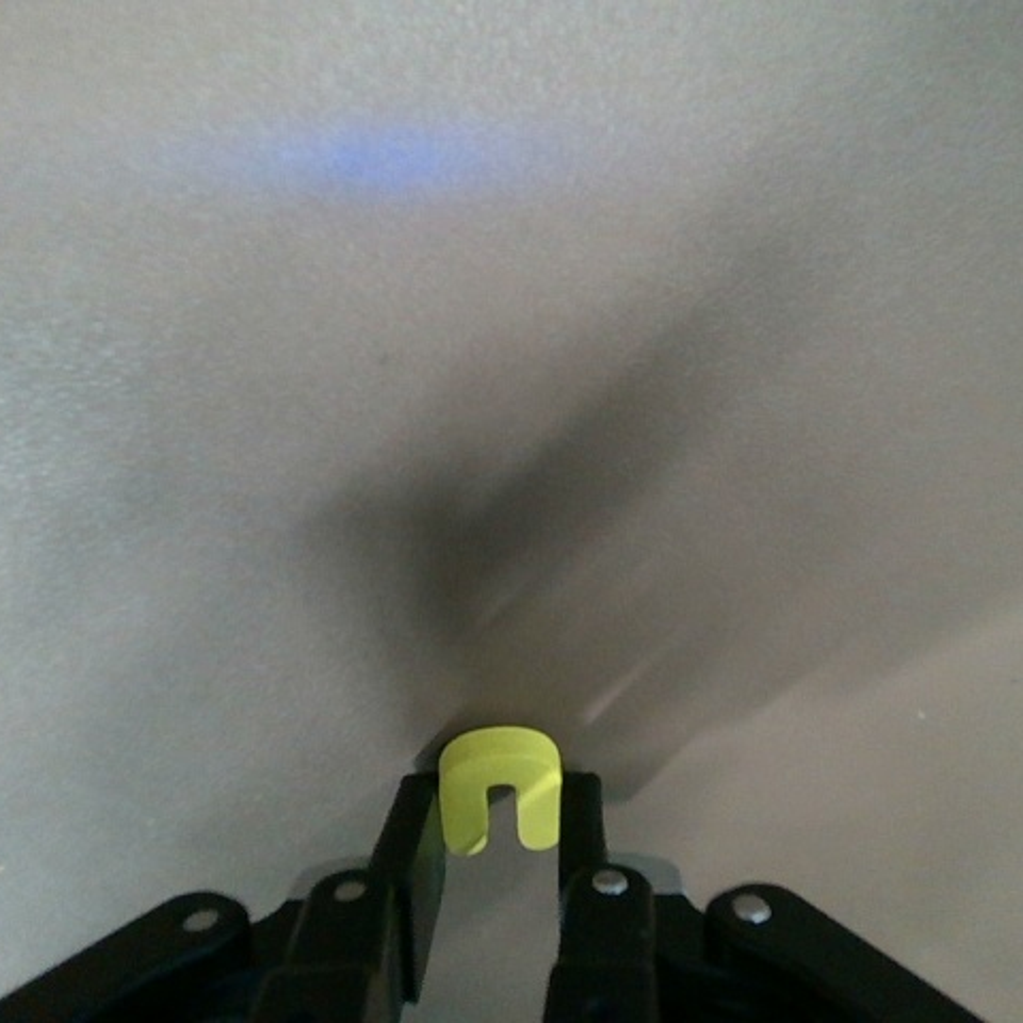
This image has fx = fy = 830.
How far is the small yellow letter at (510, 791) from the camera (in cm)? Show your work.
Real size ≈ 2.2 cm
Edges: (437, 791), (559, 791)
Size in the image = 559 - 437 = 122 px
Depth = focal length × real size / size in the image = 830 × 2.2 / 122 = 15.0 cm
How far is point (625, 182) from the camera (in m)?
0.115
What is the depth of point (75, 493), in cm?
12.6
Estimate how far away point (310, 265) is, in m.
0.115
